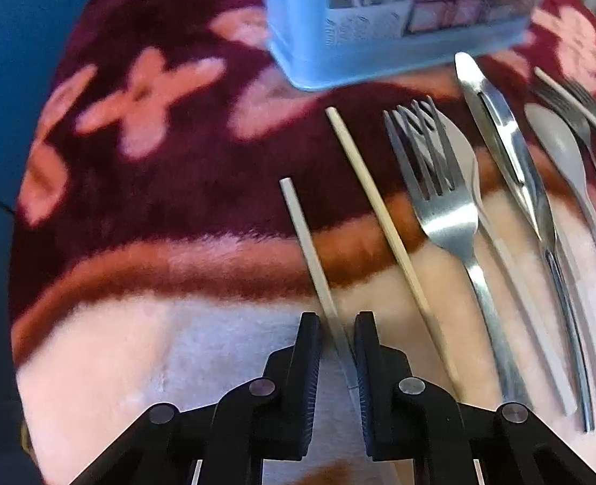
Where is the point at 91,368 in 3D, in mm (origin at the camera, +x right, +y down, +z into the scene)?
(-94, 55, 120)

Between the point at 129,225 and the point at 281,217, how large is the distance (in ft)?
0.235

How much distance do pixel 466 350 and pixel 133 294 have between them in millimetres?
137

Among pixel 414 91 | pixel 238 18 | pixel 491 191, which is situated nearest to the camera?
pixel 491 191

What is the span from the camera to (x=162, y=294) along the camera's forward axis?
0.128 m

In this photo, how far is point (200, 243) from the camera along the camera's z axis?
133mm

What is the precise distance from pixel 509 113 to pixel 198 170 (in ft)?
0.509

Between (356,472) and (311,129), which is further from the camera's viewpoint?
(311,129)

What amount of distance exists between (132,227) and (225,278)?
0.053 meters

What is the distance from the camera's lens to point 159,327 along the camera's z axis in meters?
0.124

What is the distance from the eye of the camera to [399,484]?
9.8cm

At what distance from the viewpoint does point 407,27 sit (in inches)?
5.28

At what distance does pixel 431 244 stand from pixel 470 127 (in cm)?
6.8

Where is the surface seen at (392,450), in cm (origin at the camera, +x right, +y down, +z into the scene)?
(2.0, 4.8, 6.3)

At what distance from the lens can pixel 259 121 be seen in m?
0.155

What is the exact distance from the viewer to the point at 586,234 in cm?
11.9

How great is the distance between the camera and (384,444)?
0.063 meters

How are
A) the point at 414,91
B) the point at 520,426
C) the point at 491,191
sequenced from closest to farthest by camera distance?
the point at 520,426 → the point at 491,191 → the point at 414,91

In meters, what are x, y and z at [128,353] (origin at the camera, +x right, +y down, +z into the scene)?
(-0.072, 0.046, 0.121)

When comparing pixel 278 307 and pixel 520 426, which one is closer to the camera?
pixel 520 426

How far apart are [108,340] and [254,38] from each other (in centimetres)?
18.8

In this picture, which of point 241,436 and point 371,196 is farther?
point 371,196

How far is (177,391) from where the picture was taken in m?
0.116
